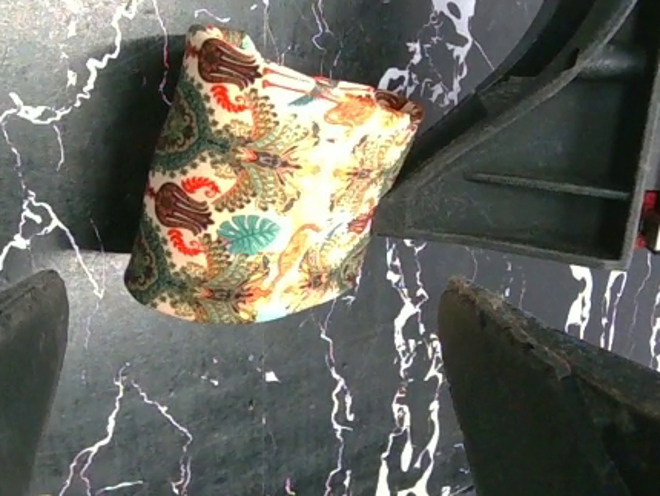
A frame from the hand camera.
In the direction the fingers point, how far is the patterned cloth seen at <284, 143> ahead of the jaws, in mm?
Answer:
about 41 millimeters
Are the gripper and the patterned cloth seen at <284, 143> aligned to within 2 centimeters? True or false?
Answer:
true
